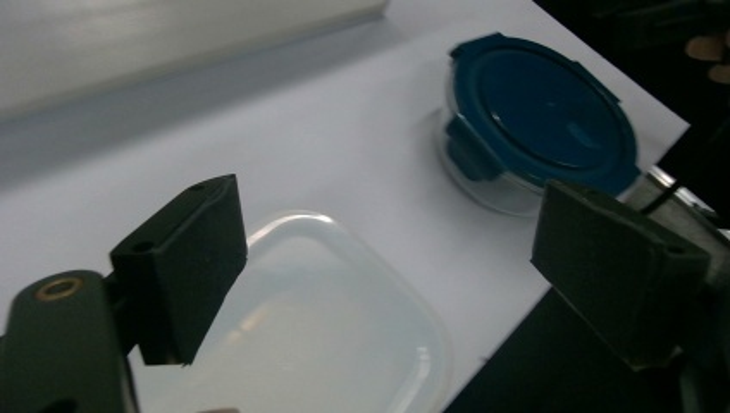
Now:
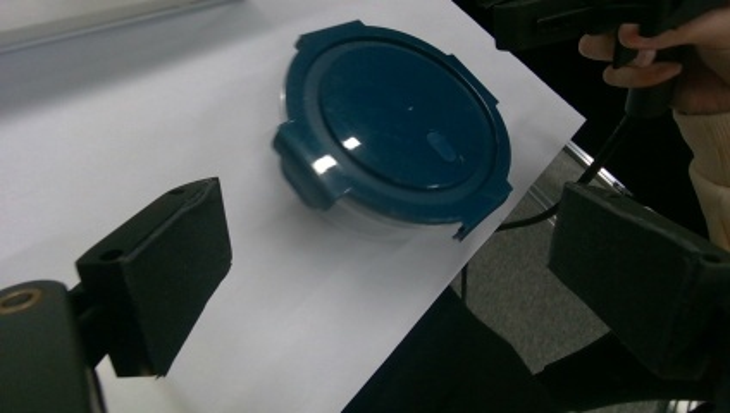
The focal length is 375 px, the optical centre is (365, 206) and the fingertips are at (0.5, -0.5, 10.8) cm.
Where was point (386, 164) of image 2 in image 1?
[539, 147]
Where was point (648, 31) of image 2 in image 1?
out of view
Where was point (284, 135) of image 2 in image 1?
[461, 120]
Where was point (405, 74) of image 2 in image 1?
[542, 77]
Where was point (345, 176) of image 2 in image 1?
[510, 154]
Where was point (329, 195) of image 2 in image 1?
[499, 168]
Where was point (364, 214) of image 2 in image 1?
[521, 186]
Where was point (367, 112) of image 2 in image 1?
[519, 106]
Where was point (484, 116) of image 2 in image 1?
[610, 112]
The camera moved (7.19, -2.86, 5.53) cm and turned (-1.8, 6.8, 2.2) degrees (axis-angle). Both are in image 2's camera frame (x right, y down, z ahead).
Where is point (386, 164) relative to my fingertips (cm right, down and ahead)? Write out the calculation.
Same point in image 1: (539, 147)
Lens distortion: small
With the camera's turn undone = (539, 147) rotated by (1.8, -6.8, -2.2) degrees = (486, 132)
Disparity in x = 486 - 386 = 100 px
Pixels from centre = 486 - 365 = 121 px
Depth = (focal length × move right - pixels from centre × move ahead) / disparity = (375 × 7.19 - 121 × 5.53) / 100 = (2696.25 - 669.13) / 100 = 2027.12 / 100 = 20.3 cm
Right of the camera = (x - centre x) × depth / focal length = (386 - 365) × 20.3 / 375 = 1.1 cm
Down from the camera = (y - centre y) × depth / focal length = (164 - 206) × 20.3 / 375 = -2.3 cm
From the fingertips = (right, down, depth) - fingertips = (1.1, -2.3, 20.3) - (0.5, -0.5, 10.8) = (0.6, -1.8, 9.5) cm
If I closed now, would that point be between the fingertips? no
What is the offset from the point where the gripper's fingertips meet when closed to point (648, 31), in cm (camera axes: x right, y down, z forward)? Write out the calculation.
Same point in image 1: out of view, so can't triangulate
Estimated depth ≈ 19.4 cm
Right of the camera ≈ 14.8 cm
Down from the camera ≈ -9.2 cm
From the fingertips = (right, down, depth) - fingertips = (14.8, -9.2, 19.4) - (0.5, -0.5, 10.8) = (14.3, -8.7, 8.6) cm
If I closed now, would that point be between the fingertips? no
